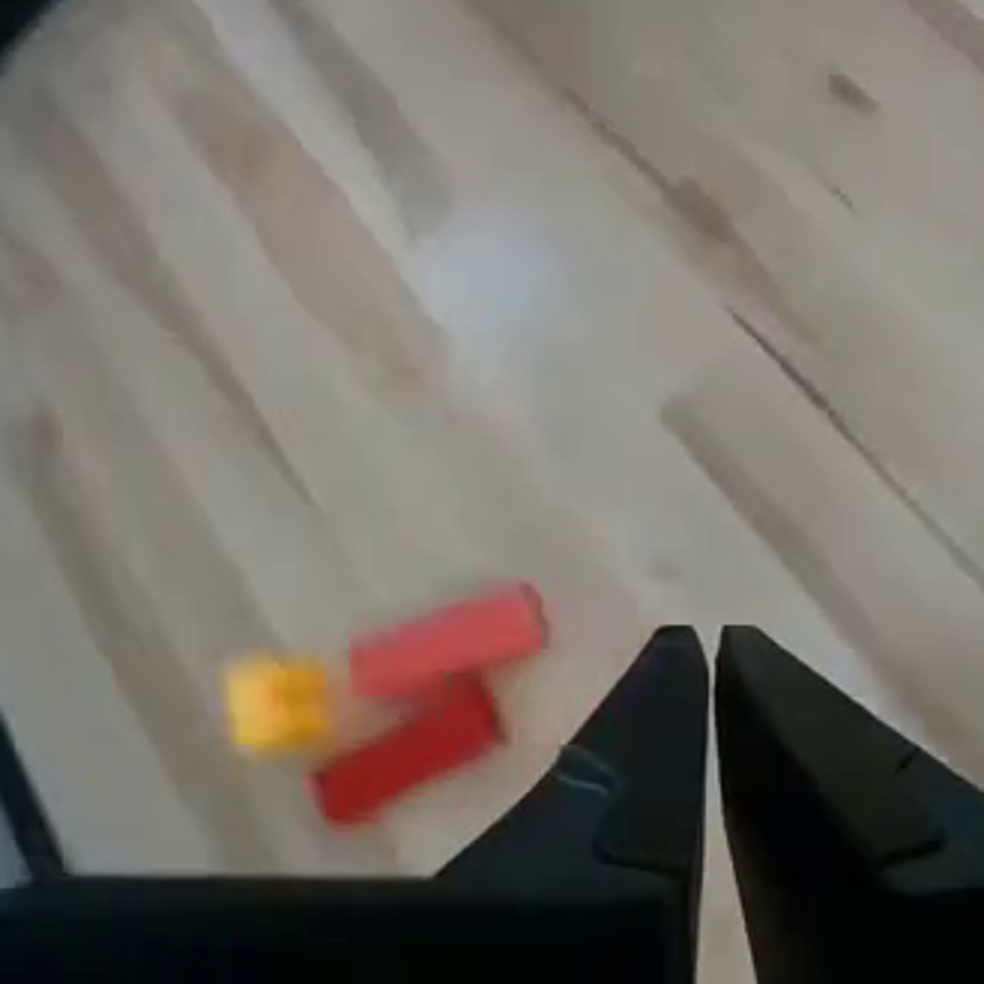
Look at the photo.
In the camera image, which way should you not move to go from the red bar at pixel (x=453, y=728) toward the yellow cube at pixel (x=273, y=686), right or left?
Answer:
Right.
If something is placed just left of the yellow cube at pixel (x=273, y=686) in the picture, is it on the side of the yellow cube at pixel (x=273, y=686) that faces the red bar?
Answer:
No.
